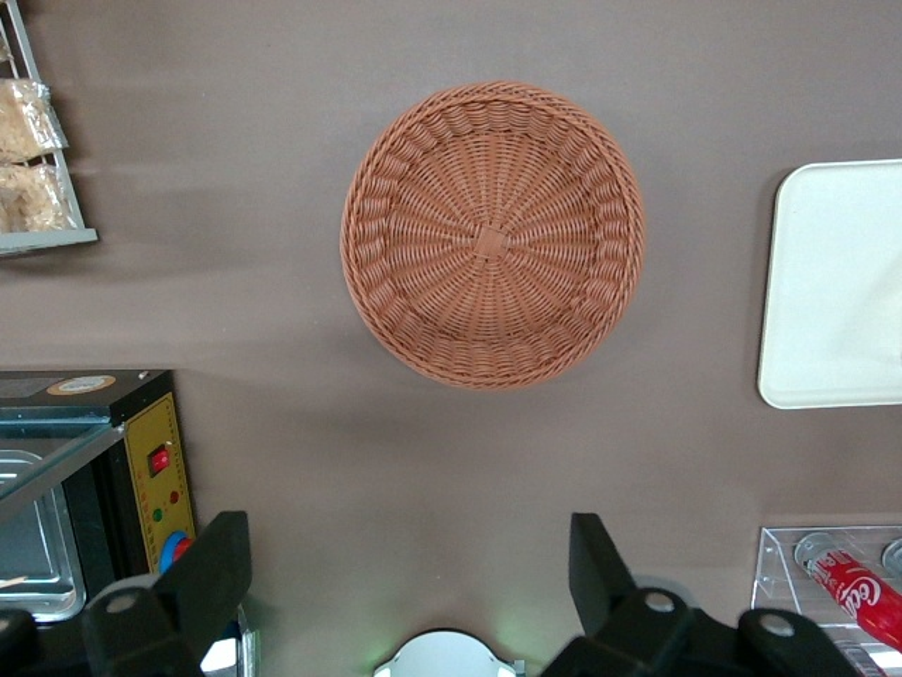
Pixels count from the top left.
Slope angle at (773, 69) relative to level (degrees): 0
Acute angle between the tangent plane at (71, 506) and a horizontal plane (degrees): 14
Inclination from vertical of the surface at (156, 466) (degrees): 0
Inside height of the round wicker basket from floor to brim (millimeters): 46
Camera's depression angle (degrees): 76
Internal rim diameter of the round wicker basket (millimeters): 275
